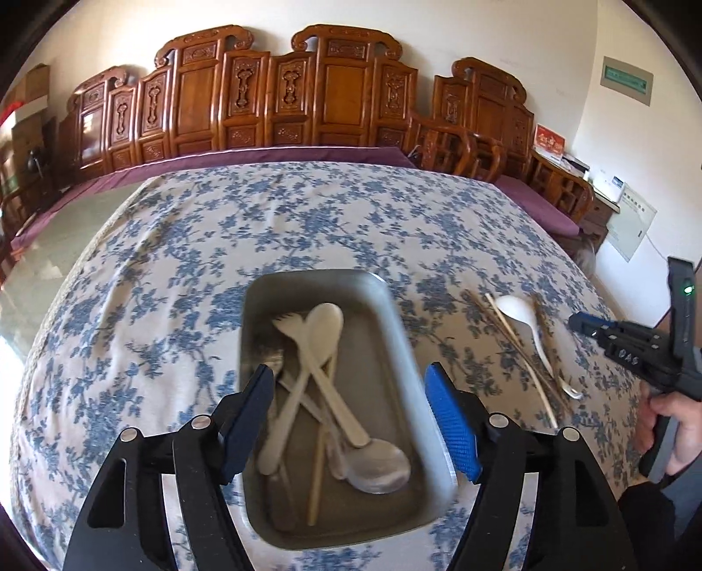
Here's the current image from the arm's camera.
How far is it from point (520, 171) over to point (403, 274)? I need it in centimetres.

I get 154.7 centimetres.

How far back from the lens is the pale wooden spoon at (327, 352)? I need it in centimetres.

Maybe 23.1 centimetres.

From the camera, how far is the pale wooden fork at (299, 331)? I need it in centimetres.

Looks like 22.9 centimetres.

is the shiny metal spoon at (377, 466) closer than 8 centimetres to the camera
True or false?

False.

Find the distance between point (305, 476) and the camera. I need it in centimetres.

16.1 centimetres from the camera.

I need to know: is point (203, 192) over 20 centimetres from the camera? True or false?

True.

